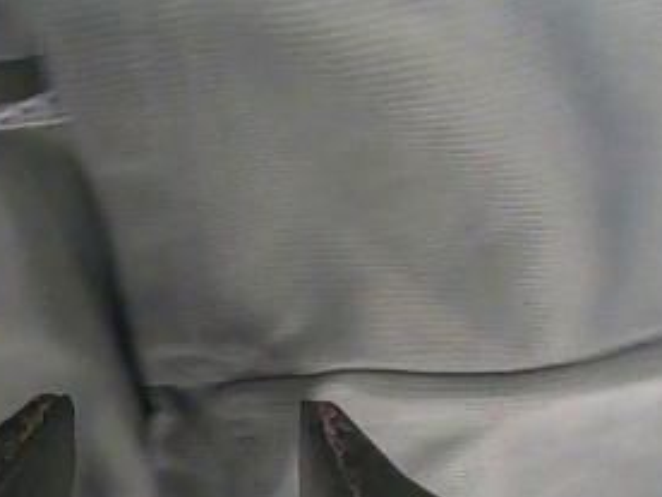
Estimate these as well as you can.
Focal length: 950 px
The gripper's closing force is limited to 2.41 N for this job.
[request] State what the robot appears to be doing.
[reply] Handling a piece of fabric, perhaps a garment.
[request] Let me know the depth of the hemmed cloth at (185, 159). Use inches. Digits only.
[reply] 5.5
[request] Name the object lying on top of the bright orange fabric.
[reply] The fabric is grey, not orange.
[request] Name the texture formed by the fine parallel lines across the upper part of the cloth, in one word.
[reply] Ribbed
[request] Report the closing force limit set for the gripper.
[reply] The gripper's closing force limit is 2.41 N.
